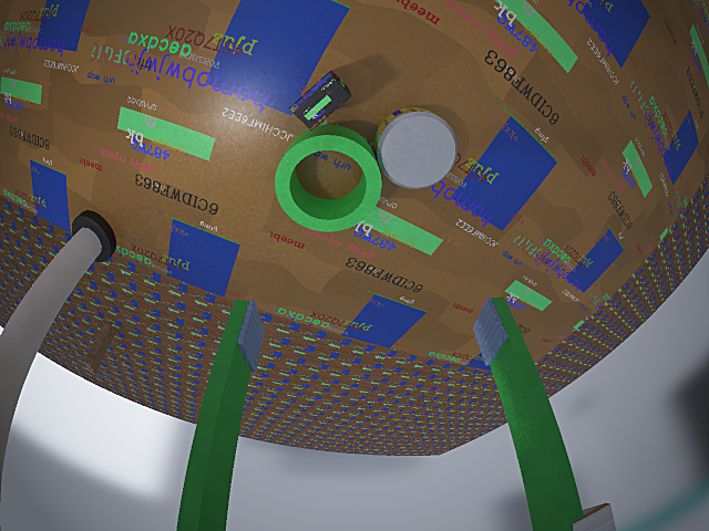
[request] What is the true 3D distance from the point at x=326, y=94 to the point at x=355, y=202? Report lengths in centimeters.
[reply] Around 13.1 cm.
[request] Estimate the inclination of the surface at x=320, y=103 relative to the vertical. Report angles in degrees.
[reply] Around 90 degrees.
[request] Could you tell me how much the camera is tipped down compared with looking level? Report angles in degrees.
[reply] Around 50 degrees.
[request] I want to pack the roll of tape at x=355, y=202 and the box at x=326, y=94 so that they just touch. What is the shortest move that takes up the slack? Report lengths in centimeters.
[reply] Around 1.2 cm.
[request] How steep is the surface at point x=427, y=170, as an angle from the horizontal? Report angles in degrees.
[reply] Around 0 degrees.
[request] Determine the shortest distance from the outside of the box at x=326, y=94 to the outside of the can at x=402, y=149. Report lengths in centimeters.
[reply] Around 5.0 cm.
